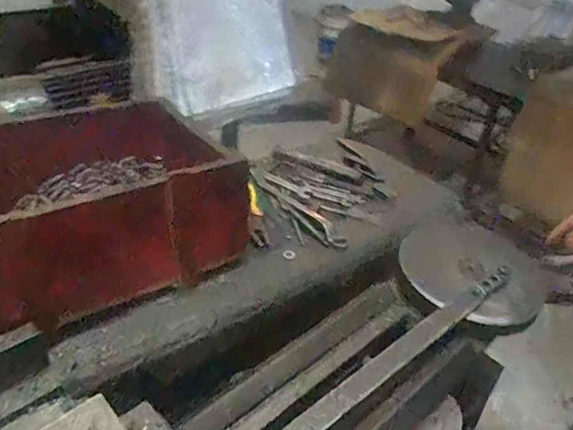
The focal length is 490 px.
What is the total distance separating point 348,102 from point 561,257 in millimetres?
511

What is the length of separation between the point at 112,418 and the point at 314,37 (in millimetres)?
736

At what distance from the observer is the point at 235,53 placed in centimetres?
89.5

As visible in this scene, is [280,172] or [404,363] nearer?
[404,363]

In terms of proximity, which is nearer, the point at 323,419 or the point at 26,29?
the point at 323,419

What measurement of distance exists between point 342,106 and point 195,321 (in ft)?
1.932

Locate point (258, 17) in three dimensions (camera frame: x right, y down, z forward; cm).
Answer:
(-4.8, -34.7, 87.2)

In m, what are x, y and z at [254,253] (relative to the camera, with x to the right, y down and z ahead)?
(-0.046, 0.055, 0.714)

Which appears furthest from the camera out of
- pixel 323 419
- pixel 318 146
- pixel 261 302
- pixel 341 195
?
pixel 318 146

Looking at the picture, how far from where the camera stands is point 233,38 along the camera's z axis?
2.877ft

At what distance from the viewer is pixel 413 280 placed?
63.0 centimetres

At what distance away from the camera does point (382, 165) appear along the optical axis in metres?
0.948

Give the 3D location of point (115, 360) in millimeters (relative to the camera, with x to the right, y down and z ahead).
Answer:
(-192, 163, 564)

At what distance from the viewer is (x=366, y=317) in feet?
2.032

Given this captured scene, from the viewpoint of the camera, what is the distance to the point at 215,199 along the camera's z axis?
0.724 metres

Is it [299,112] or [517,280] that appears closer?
[517,280]

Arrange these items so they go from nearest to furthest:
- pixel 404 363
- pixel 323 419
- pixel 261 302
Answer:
pixel 323 419 → pixel 404 363 → pixel 261 302

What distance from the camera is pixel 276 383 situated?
53.0 cm

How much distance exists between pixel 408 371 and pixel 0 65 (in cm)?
107.1

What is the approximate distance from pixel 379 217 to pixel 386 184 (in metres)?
0.107

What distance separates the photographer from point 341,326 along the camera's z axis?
60.5cm

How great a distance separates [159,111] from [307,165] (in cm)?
27.2

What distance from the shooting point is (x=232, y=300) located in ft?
2.120
